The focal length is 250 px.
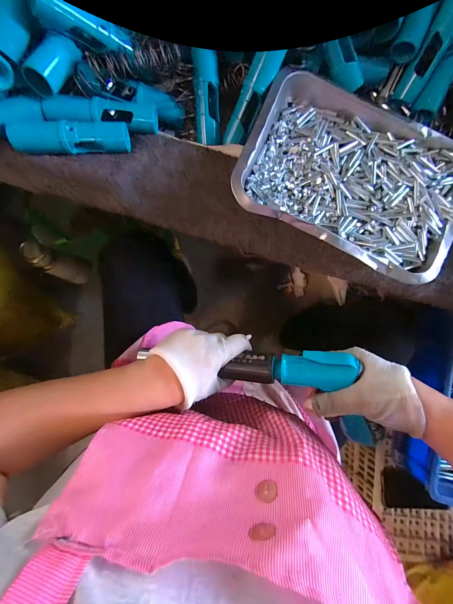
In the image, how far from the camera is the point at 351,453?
0.709 metres

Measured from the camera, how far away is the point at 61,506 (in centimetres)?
16.4

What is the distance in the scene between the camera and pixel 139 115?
0.288 meters

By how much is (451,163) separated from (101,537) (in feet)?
1.562

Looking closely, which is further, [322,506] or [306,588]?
[322,506]

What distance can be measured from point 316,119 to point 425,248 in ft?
0.647

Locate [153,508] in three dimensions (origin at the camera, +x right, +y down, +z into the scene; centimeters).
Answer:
(-4.8, 13.5, 16.4)

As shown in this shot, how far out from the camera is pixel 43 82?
0.255 m

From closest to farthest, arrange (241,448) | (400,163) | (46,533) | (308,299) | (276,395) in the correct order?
1. (46,533)
2. (241,448)
3. (400,163)
4. (276,395)
5. (308,299)

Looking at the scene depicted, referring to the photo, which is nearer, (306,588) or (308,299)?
(306,588)

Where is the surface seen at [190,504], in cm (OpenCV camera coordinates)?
(-2.5, 13.7, 16.9)

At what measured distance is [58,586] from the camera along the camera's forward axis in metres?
0.128

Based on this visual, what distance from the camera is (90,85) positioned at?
0.899 feet

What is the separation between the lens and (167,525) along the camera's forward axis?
0.156m

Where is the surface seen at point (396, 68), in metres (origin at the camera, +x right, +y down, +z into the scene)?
(0.213, -0.293, 0.313)

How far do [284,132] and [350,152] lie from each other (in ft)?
0.268

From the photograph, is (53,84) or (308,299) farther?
(308,299)

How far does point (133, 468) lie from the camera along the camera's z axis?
0.600ft

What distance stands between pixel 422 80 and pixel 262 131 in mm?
213

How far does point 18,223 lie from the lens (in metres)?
0.600

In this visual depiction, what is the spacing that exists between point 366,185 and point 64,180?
0.359m

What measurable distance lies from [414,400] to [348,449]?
640 mm

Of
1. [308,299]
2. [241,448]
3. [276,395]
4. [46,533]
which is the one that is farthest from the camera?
[308,299]
